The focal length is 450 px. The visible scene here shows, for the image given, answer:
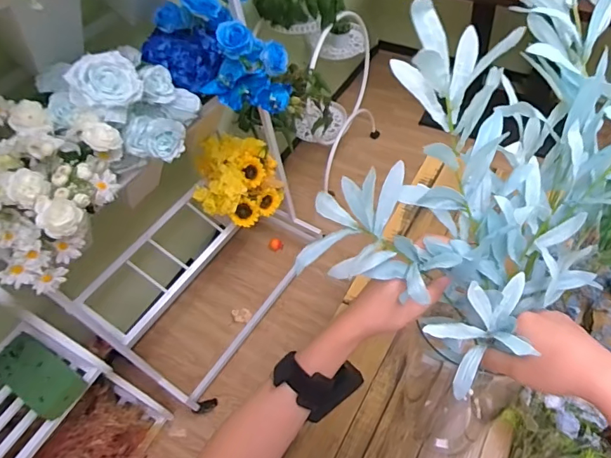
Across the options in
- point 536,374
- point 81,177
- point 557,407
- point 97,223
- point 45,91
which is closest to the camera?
point 536,374

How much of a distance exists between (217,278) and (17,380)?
30.57 inches

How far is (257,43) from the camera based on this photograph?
3.600 feet

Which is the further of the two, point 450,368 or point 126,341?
point 126,341

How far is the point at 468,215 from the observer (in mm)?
408

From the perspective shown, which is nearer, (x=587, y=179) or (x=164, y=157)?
(x=587, y=179)

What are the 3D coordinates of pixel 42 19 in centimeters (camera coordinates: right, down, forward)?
(-48.0, -38.4, 87.7)

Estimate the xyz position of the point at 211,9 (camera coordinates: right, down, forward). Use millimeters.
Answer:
(-203, -480, 1011)

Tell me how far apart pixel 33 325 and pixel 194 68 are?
817 millimetres

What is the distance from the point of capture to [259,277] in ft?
5.924

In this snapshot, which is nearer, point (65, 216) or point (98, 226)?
point (65, 216)

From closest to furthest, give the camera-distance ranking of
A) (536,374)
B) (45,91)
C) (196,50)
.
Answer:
(536,374)
(45,91)
(196,50)

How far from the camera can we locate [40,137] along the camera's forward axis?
882 mm

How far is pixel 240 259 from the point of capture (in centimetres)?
182.7

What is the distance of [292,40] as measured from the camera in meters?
1.914

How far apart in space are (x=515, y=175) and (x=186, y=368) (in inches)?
57.81

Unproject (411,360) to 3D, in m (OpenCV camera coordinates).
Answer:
(0.190, 0.236, 0.799)

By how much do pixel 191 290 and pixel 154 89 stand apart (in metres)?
0.932

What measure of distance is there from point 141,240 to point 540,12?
1.229 metres

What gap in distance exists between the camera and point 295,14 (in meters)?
1.430

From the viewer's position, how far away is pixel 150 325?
1692 millimetres

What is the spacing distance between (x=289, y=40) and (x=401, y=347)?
4.936 ft

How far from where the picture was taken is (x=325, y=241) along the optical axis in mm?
366
